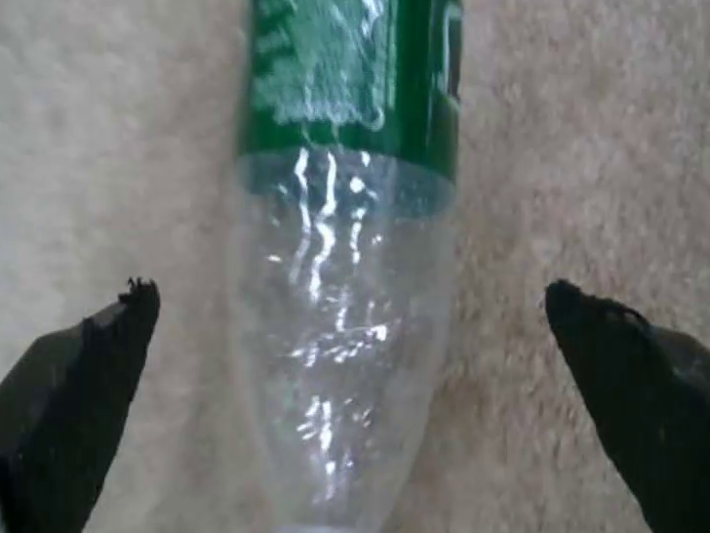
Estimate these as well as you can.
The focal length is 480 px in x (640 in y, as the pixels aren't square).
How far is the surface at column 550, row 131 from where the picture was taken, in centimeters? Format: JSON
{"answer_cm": 17}
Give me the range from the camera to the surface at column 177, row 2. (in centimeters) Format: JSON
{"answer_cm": 17}
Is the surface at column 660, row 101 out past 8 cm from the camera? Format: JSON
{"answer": true}
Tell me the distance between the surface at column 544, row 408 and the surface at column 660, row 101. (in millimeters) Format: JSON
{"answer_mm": 87}
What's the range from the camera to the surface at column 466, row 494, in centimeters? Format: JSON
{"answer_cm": 15}
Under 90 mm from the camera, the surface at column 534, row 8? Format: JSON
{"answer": false}
